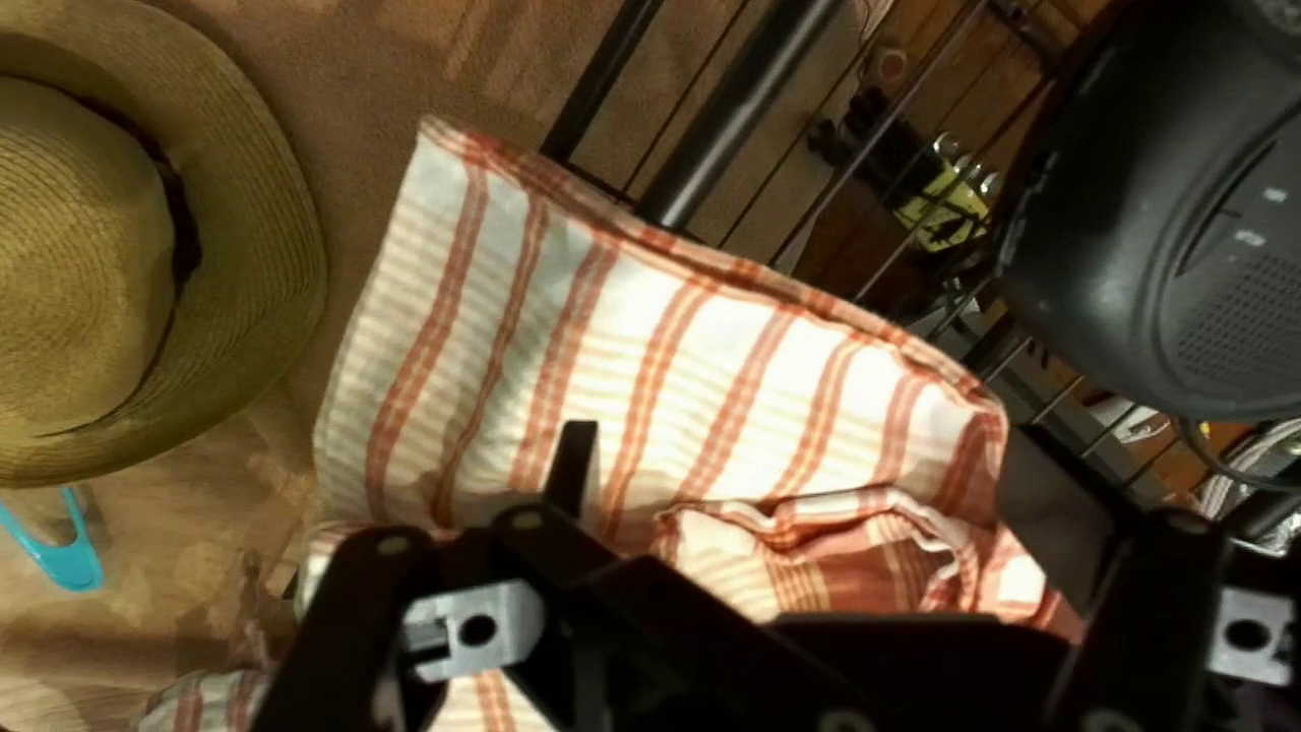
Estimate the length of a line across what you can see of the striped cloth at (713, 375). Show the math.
Real size ≈ 20.1 cm
Edge pixels: (337, 356), (985, 390)
Size in pixels = √((985 - 337)² + (390 - 356)²) = 649 px
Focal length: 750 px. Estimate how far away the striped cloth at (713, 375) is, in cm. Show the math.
Depth = focal length · real size / size in pixels = 750 · 20.1 / 649 = 23.2 cm
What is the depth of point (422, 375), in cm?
23.7
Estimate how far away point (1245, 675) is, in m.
0.115
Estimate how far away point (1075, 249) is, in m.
0.177
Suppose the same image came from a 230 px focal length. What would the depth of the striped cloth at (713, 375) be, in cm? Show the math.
Depth = focal length · real size / size in pixels = 230 · 20.1 / 649 = 7.1 cm
